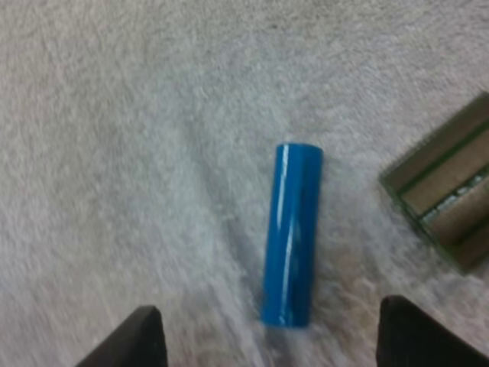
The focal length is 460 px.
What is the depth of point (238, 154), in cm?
19.4
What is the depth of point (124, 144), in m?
0.215
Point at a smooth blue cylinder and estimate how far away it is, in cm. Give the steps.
Pixel: (289, 265)
Edges: (284, 327), (299, 144)
Span in pixels = sqrt((299 - 284)**2 + (327 - 144)**2) = 184 px
Actual span ~ 6.5 cm
Distance = focal length * actual span / span in pixels = 460 * 6.5 / 184 = 16.2 cm
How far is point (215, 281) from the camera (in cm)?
18.7
